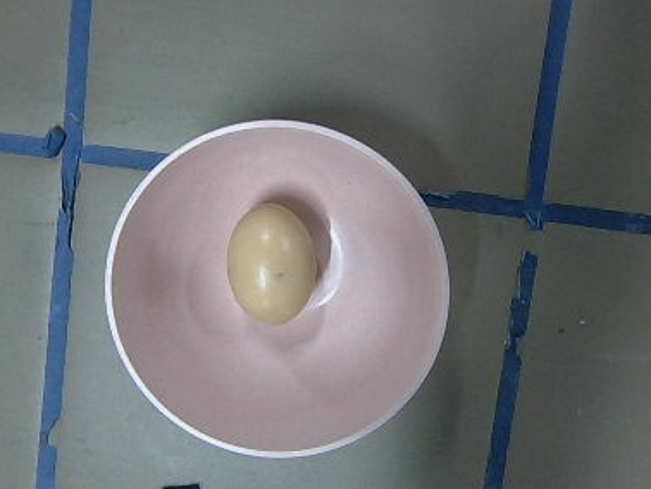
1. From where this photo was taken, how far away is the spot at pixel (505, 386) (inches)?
16 inches
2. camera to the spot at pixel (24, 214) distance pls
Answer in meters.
0.40 meters
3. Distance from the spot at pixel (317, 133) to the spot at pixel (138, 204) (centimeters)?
8 centimeters
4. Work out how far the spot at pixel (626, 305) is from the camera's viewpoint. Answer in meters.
0.38 meters
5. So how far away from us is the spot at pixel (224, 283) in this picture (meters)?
0.39 meters
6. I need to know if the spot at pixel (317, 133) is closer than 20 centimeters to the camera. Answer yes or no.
no
